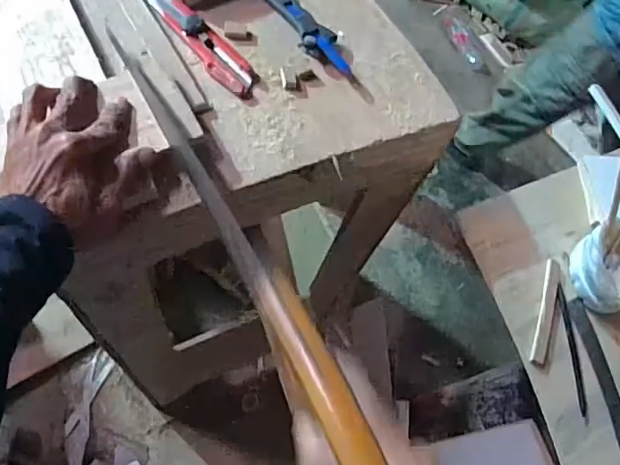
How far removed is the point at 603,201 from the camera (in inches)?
23.05

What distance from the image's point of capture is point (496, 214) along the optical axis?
57.0 cm

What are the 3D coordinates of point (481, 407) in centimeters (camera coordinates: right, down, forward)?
(35.0, 31.7, 100.9)

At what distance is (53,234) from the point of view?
13.19 inches

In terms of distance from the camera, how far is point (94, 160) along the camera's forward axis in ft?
1.198

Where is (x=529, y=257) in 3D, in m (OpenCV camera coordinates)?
(0.236, 0.015, 0.553)

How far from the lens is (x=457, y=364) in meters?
1.492

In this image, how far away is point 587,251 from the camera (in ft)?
1.732

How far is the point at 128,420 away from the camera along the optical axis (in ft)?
4.051

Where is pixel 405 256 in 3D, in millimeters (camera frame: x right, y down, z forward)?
(262, 58, 1496)

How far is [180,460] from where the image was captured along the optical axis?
47.52 inches

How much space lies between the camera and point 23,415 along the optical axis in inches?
47.67
